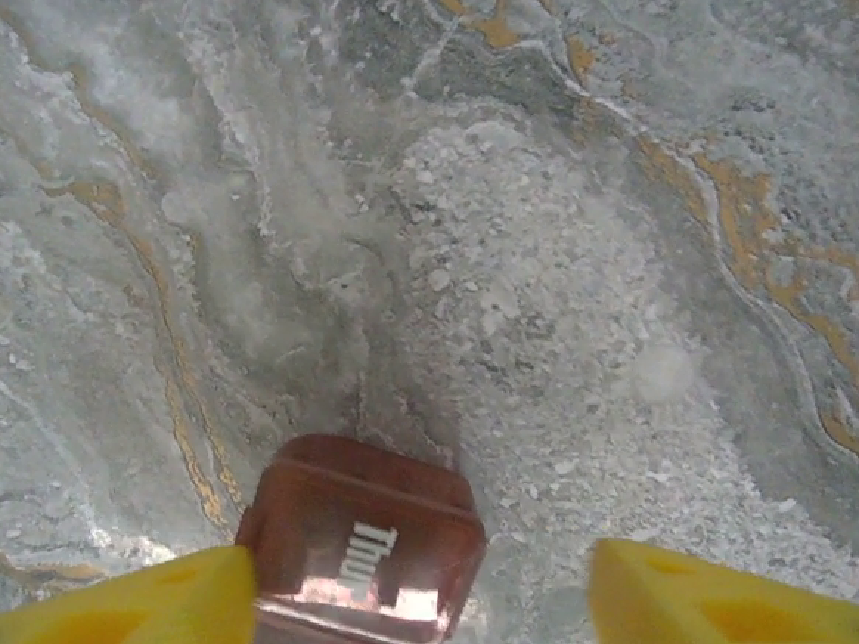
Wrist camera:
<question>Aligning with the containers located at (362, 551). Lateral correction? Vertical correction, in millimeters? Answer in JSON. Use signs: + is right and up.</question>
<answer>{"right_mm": -10, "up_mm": 3}</answer>
